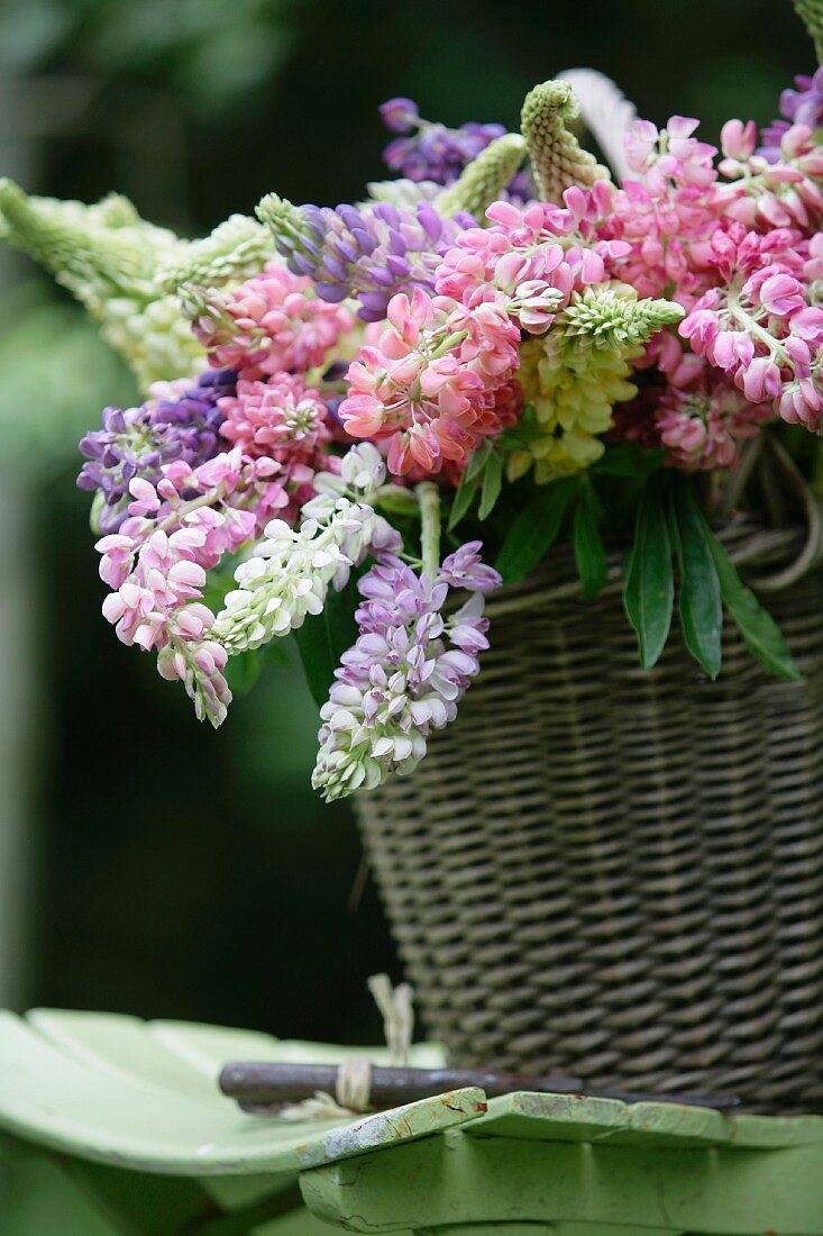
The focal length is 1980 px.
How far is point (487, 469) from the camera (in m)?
0.986
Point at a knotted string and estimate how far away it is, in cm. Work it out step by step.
Location: (359, 1064)
Opposite edges: (320, 1119), (412, 989)
Size in the image = √((412 - 320)² + (1119 - 989)²) = 159 px
True size ≈ 8.9 cm
Depth = focal length × true size / size in the image = 1980 × 8.9 / 159 = 110.8 cm
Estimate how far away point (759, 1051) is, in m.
1.093
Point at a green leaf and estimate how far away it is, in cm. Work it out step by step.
Location: (696, 579)
Opposite edges: (680, 474), (711, 678)
Size in the image = √((711 - 680)² + (678 - 474)²) = 206 px
True size ≈ 10.6 cm
Depth = focal length × true size / size in the image = 1980 × 10.6 / 206 = 101.9 cm
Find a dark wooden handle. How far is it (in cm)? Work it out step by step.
Location: (417, 1084)
Opposite edges: (220, 1080), (735, 1099)
Size in the image = √((735 - 220)² + (1099 - 1080)²) = 515 px
True size ≈ 28.8 cm
Depth = focal length × true size / size in the image = 1980 × 28.8 / 515 = 110.7 cm
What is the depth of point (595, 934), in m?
1.084
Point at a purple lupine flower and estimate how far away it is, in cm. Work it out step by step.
Location: (402, 670)
Opposite edges: (330, 799), (474, 542)
Size in the image = √((474 - 330)² + (799 - 542)²) = 295 px
True size ≈ 13.1 cm
Depth = focal length × true size / size in the image = 1980 × 13.1 / 295 = 87.9 cm
